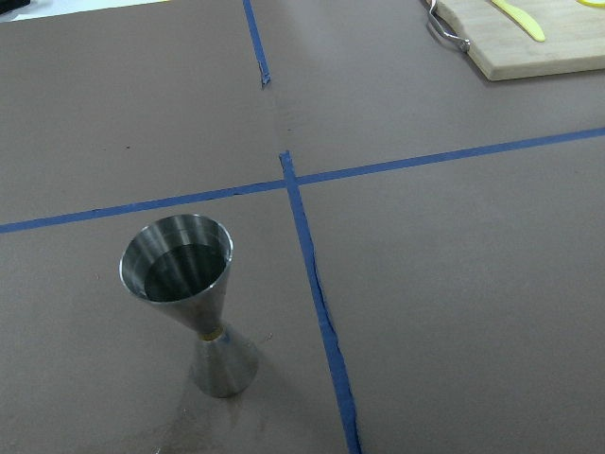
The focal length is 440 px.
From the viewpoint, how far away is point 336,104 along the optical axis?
0.451 meters

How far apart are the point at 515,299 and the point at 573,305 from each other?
0.122 feet

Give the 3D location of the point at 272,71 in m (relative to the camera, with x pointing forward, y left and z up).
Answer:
(0.495, 0.034, 0.178)

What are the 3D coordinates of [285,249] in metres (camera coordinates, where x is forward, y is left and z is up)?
(0.335, 0.014, -0.015)

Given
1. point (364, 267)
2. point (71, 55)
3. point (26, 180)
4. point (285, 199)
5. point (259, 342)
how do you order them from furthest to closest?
1. point (71, 55)
2. point (26, 180)
3. point (285, 199)
4. point (364, 267)
5. point (259, 342)

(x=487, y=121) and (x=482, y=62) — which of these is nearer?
(x=487, y=121)

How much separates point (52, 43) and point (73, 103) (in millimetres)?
153

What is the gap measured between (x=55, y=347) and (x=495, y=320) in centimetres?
29.3

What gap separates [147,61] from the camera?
519mm

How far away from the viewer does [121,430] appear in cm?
25.6

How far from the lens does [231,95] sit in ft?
1.537

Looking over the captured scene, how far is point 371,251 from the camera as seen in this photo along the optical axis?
0.330 metres

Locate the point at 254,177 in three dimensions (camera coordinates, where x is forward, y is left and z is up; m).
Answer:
(0.387, 0.043, 0.046)

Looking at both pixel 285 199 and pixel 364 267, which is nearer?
pixel 364 267

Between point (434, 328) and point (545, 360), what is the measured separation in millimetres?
69

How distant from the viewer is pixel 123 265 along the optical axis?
0.615 feet

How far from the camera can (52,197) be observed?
1.251 ft

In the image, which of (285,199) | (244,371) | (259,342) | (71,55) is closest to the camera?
(244,371)

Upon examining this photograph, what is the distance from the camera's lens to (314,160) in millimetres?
398

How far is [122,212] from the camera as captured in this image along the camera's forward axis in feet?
1.202

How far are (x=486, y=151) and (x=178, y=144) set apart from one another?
0.285m

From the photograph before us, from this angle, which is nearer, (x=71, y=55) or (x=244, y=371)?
(x=244, y=371)

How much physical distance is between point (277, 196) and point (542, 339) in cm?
22.0
